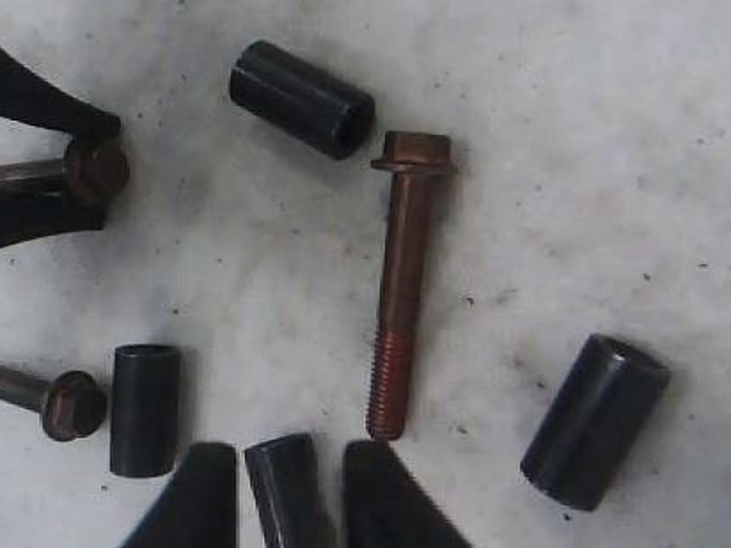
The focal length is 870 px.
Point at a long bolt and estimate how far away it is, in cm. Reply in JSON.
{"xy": [417, 158], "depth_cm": 19.3}
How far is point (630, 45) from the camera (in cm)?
18.6
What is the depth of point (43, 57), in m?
0.26
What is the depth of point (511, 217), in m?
0.20
